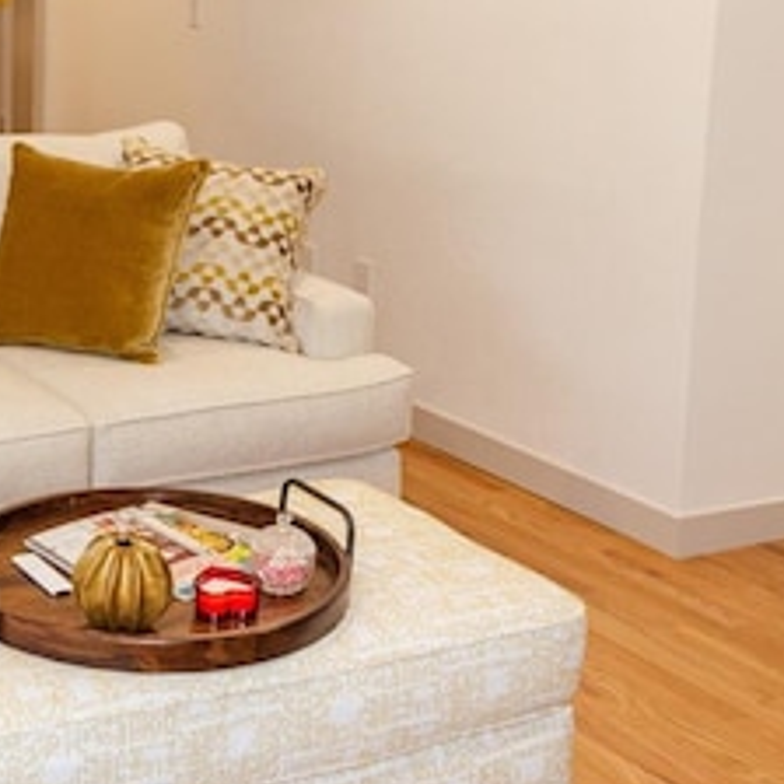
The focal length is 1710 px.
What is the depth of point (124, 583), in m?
2.260
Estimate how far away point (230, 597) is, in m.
2.309
